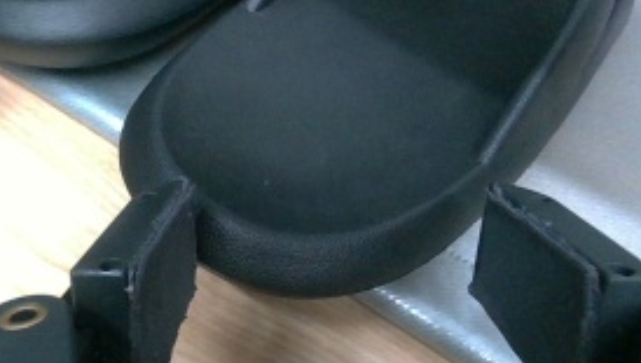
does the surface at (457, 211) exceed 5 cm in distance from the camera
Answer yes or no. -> yes
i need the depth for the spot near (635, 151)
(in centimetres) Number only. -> 19.5
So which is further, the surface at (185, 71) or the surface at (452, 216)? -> surface at (185, 71)
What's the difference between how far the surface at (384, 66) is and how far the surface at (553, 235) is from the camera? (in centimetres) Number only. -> 8.1
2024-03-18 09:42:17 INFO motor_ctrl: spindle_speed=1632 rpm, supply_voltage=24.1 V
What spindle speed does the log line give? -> The log line gives a spindle speed of 1632 rpm.
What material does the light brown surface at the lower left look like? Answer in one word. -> Wood
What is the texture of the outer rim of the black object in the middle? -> Finely grained, like leather
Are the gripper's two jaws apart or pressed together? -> The two jaws are apart.
